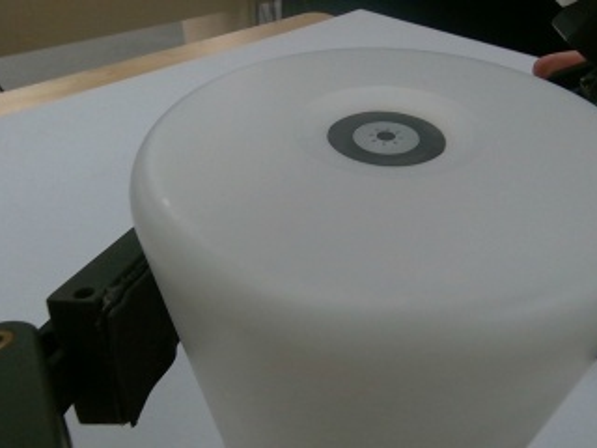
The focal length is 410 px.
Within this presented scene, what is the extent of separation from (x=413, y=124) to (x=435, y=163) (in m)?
0.011

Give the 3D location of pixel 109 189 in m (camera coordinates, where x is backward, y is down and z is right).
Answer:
(-0.260, -0.021, -0.117)

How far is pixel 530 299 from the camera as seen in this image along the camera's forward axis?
4.5cm

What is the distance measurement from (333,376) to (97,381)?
1.75 inches

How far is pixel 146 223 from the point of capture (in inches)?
2.31

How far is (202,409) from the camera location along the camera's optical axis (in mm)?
159

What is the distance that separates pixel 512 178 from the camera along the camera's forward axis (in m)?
0.057

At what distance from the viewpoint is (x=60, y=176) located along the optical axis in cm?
27.0

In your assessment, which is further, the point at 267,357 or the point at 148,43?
the point at 148,43

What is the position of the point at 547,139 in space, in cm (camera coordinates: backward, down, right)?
(-6.2, -1.4, 4.0)

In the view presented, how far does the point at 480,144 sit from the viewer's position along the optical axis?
63mm

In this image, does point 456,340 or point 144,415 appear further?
point 144,415

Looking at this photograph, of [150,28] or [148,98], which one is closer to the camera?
[148,98]

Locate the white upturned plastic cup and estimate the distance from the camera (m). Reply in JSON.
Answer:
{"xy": [400, 243], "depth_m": 0.051}

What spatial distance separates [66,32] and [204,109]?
1.647 metres

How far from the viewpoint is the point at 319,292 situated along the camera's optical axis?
0.047 metres

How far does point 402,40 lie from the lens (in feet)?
1.535

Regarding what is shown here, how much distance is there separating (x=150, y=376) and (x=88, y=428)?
0.097 metres
